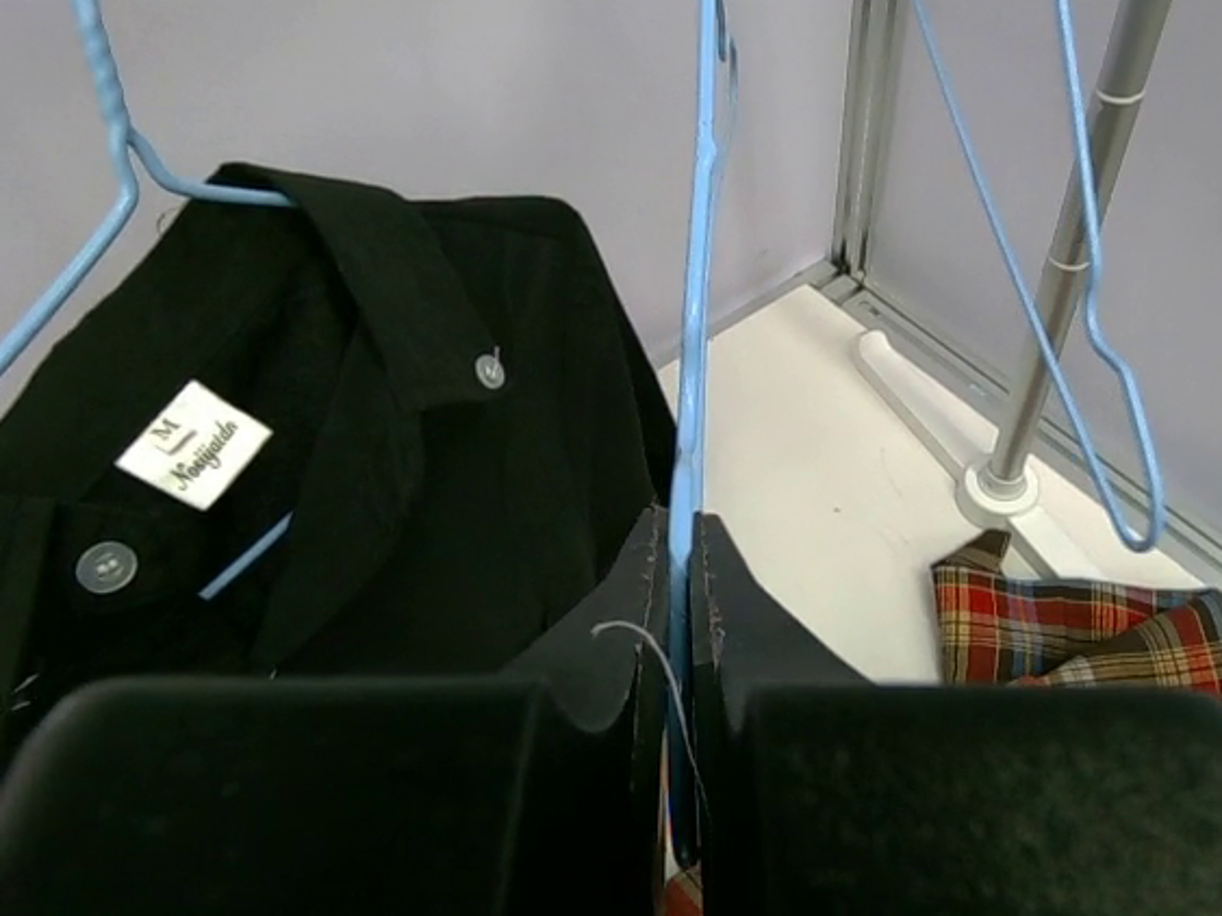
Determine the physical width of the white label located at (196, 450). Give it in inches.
The width of the white label located at (196, 450) is 1.0 inches.
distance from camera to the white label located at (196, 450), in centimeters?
The distance from the camera to the white label located at (196, 450) is 23.9 centimeters.
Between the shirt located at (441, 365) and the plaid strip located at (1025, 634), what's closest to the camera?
Of the plaid strip located at (1025, 634) and the shirt located at (441, 365), the one nearer the lens is the shirt.
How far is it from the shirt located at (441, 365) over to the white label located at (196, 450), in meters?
The distance separating the shirt located at (441, 365) and the white label located at (196, 450) is roughly 0.072 meters.
